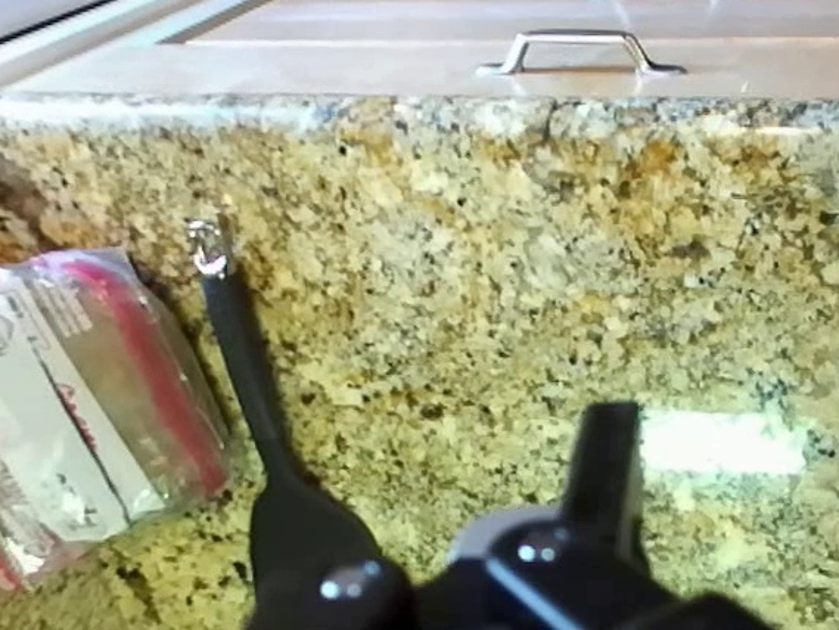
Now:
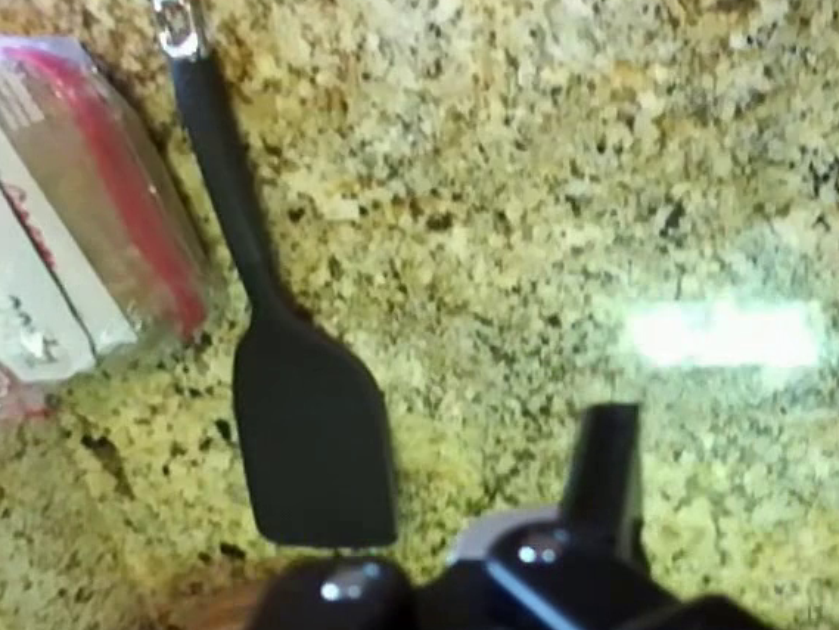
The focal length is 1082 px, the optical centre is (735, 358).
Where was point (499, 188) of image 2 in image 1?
[484, 387]
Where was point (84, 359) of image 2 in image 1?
[118, 524]
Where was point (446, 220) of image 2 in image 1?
[437, 410]
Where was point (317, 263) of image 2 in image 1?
[325, 438]
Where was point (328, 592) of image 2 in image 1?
on the gripper
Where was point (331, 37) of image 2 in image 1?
[340, 259]
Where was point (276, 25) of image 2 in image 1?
[294, 247]
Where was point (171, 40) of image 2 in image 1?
[203, 259]
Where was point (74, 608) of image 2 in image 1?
out of view
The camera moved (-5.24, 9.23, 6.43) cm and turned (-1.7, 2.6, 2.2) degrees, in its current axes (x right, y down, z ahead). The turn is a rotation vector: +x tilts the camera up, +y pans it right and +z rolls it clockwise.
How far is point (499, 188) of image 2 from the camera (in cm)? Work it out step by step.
In image 1: (484, 387)
Lens distortion: small
Without the rotation = (484, 387) rotated by (1.7, -2.6, -2.2) degrees = (433, 366)
Shift in y = 366 - 188 = 178 px
Pixels from centre = 366 - 358 = 8 px
Depth = (focal length · move down - pixels from centre · move ahead) / shift = (1082 · 9.23 - 8 · 6.43) / 178 = (9986.86 - 51.44) / 178 = 9935.42 / 178 = 55.8 cm
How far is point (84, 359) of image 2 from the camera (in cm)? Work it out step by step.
In image 1: (118, 524)
Lens distortion: small
Without the rotation = (118, 524) rotated by (1.7, -2.6, -2.2) degrees = (61, 520)
Shift in y = 520 - 359 = 161 px
Pixels from centre = 520 - 358 = 162 px
Depth = (focal length · move down - pixels from centre · move ahead) / shift = (1082 · 9.23 - 162 · 6.43) / 161 = (9986.86 - 1041.66) / 161 = 8945.2 / 161 = 55.6 cm
